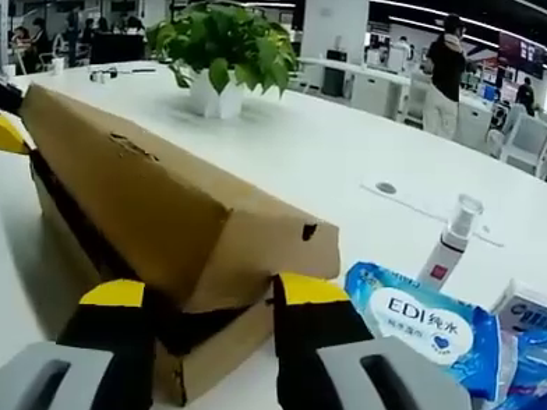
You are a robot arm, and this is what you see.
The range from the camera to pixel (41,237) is 10 in.
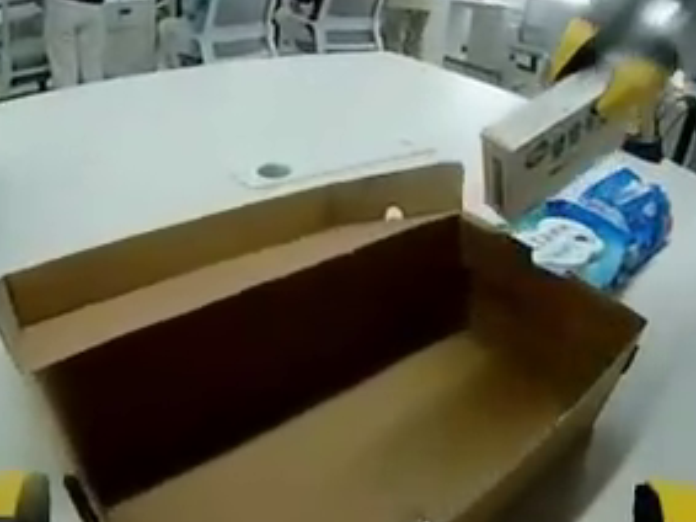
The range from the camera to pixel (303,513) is 10 in.
